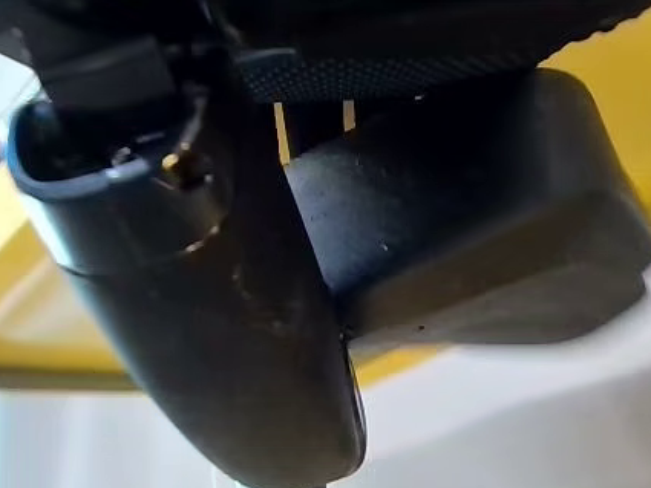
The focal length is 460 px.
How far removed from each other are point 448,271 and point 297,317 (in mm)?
27

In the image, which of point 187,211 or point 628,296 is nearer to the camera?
point 187,211

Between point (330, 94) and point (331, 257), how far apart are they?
0.031 m

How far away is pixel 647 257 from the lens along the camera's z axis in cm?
8.1

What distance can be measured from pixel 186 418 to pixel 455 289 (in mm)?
53

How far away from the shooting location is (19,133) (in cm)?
6.0

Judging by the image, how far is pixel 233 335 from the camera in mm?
67

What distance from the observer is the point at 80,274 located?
0.200 feet

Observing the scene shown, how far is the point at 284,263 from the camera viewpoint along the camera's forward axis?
0.067 m

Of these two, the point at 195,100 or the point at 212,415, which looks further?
the point at 212,415

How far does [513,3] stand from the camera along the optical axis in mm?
57

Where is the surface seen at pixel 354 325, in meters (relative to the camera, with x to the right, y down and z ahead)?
(0.005, 0.015, 0.085)

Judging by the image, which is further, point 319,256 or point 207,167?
point 319,256

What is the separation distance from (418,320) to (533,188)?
1.18 inches

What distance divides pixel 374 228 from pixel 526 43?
0.038 m

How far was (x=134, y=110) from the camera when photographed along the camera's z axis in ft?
0.184

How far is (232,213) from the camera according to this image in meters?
0.062

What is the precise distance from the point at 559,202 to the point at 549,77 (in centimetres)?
2.4

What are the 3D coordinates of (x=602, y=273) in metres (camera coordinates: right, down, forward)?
(0.048, 0.005, 0.078)

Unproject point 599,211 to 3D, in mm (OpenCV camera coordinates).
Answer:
(42, -5, 70)

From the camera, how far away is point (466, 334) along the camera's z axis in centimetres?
9.1
